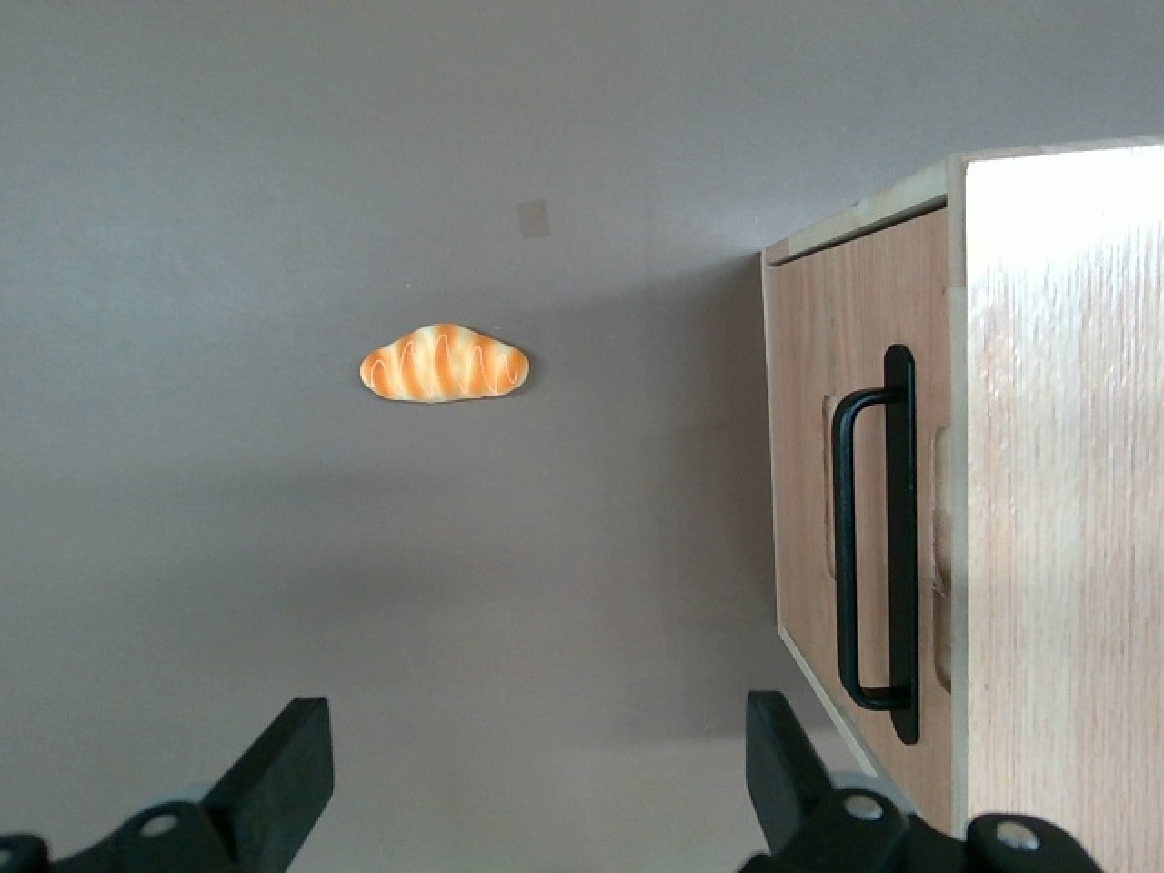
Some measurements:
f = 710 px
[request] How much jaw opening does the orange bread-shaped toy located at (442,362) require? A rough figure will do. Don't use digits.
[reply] Six centimetres.
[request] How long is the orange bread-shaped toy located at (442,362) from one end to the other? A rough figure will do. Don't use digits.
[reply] Thirteen centimetres.
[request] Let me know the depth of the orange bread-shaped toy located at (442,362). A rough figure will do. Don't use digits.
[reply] Fifty-six centimetres.
